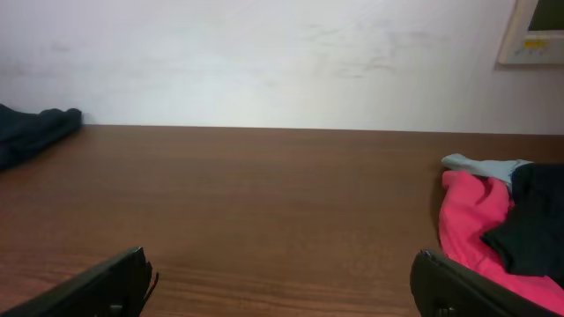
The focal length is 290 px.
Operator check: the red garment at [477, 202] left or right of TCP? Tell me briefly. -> The red garment is positioned to the gripper's right.
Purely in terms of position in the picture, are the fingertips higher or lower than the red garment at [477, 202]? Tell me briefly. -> The fingertips are lower in the picture.
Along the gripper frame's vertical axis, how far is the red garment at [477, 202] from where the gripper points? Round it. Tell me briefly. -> Shift 0.12 metres down.
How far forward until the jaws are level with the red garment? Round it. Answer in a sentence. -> Along the gripper's pointing direction, the red garment lies ahead of the fingertips by 0.22 metres.
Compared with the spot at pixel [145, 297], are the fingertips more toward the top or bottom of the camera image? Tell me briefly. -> The fingertips are closer to the top edge than the spot at pixel [145, 297].
